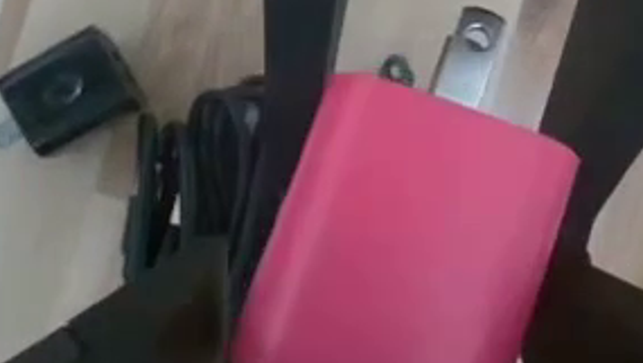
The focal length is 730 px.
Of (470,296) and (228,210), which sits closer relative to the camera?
(470,296)

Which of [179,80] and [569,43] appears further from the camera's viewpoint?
[179,80]

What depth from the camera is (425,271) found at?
87 millimetres

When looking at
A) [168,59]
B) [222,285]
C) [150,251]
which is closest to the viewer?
[222,285]

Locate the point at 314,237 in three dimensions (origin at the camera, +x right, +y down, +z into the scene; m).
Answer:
(-0.001, 0.007, 0.087)

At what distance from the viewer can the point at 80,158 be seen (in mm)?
274

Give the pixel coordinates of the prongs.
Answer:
(1, 136)

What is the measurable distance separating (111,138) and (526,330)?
213 mm

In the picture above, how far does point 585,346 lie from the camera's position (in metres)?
0.09

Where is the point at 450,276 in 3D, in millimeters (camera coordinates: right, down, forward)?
(15, 11, 87)

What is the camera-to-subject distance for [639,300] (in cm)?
8.5

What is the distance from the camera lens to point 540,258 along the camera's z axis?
0.294 ft

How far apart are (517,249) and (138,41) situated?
0.22 m

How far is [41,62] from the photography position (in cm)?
24.1

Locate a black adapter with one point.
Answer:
(57, 91)

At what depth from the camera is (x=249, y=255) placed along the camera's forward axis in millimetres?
258

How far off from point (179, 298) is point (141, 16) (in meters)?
0.21

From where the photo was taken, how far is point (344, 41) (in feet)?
0.91
